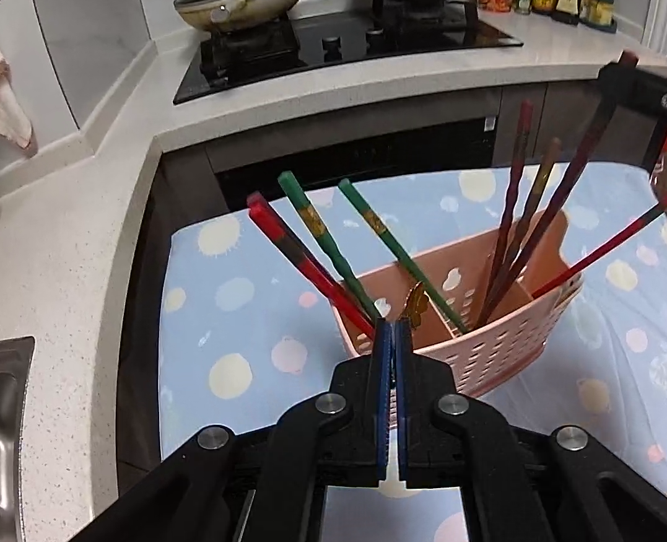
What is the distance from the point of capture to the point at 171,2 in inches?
33.11

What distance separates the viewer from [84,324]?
346mm

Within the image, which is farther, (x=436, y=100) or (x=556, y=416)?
(x=436, y=100)

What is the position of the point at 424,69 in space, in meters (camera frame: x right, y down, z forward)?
(0.156, -0.362, 0.604)

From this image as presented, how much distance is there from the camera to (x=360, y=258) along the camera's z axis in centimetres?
42.6

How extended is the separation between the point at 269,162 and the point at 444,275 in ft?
1.699

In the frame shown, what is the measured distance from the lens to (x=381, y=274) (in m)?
0.240

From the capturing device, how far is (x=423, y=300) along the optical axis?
26.1 centimetres

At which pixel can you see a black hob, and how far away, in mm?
(343, 44), 717 mm

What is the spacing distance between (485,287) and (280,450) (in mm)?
250

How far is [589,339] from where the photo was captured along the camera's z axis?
12.61 inches

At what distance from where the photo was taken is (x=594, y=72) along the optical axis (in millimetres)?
617

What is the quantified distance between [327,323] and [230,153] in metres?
0.421

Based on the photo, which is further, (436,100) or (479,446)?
(436,100)

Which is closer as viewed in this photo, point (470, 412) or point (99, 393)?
point (470, 412)

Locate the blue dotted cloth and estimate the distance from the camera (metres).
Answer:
(244, 323), 0.391 metres

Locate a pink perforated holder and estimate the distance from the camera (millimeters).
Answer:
(504, 348), 247 millimeters

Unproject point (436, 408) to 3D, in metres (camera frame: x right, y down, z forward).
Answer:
(0.022, 0.031, 0.078)

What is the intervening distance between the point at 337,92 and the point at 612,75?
0.547 m

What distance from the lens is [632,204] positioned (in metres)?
0.419
